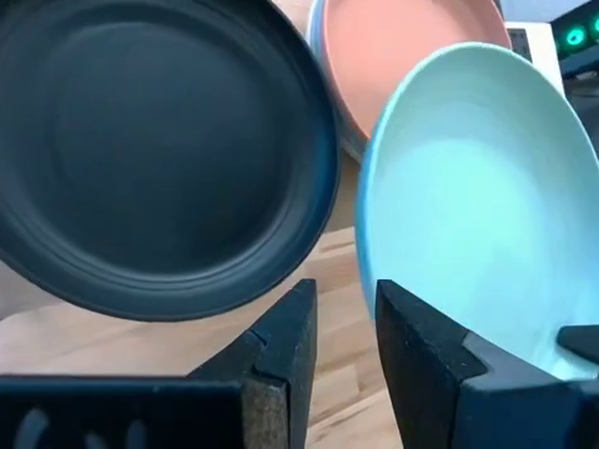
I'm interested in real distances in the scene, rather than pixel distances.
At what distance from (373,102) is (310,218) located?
109mm

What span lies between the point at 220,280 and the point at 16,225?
0.093m

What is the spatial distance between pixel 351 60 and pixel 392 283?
226 mm

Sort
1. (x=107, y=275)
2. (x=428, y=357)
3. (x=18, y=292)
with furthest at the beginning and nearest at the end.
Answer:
(x=18, y=292) → (x=107, y=275) → (x=428, y=357)

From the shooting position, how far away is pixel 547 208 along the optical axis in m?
0.248

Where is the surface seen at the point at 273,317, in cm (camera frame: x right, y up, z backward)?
(-0.5, -1.8, -8.0)

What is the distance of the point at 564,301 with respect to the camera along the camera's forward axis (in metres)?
0.241

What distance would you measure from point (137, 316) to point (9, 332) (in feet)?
0.698

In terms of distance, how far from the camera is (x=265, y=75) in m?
0.244

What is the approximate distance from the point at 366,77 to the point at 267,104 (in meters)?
0.088

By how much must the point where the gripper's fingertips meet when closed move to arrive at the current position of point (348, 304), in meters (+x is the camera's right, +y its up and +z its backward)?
(0.043, -0.073, -0.355)

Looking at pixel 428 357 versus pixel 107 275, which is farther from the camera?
pixel 107 275

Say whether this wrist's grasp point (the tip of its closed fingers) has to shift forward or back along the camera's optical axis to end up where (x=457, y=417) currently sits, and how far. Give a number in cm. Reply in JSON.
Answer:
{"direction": "back", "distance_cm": 5.1}

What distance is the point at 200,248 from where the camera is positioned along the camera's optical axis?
0.219 metres

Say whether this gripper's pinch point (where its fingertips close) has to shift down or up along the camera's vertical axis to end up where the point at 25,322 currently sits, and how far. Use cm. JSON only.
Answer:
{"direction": "down", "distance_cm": 6.0}

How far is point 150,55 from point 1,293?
143 millimetres

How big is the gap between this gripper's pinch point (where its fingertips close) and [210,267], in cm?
12.6

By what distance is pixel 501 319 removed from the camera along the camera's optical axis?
22.2 centimetres

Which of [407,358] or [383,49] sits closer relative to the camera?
[407,358]

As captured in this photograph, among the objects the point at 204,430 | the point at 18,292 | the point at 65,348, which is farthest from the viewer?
the point at 65,348

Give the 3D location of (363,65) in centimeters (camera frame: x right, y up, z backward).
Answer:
(4.6, 11.5, -29.0)

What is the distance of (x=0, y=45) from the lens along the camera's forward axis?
175 mm

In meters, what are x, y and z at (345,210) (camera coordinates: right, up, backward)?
(0.034, 0.011, -0.298)

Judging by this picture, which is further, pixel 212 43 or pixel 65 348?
pixel 65 348

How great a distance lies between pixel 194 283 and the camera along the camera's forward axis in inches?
8.28

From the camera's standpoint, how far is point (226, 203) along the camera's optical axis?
22.9 cm

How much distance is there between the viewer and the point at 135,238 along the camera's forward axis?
203 mm
